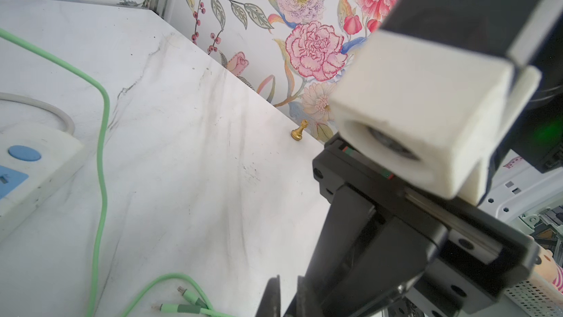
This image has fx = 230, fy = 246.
(1) Compute the x-y correction (tool frame, no approach) needed to point the gripper at the power strip at [18, 167]. Measure in centimetres.
Solution: To face the power strip at [18, 167] head-on, the hand should translate 21.7 centimeters to the left and 0.1 centimeters up.
(2) How far to go forward till I'm level with the power strip at [18, 167], in centimetres?
Solution: Measured along the approach axis, the fingertips are short of the power strip at [18, 167] by 10.0 centimeters.
